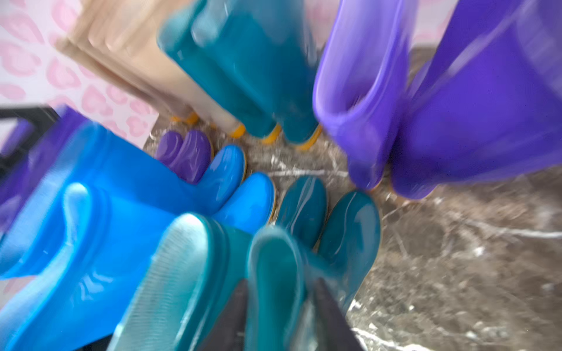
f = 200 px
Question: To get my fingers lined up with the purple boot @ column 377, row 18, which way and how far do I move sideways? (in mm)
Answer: Maybe 60 mm right.

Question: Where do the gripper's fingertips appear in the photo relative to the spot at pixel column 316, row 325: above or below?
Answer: The gripper's fingertips appear above the spot at pixel column 316, row 325 in the photo.

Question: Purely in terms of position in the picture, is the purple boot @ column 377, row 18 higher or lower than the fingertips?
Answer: In the picture, the purple boot @ column 377, row 18 appears higher than the fingertips.

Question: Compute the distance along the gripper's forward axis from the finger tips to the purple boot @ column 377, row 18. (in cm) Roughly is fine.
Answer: 9 cm from the fingertips.

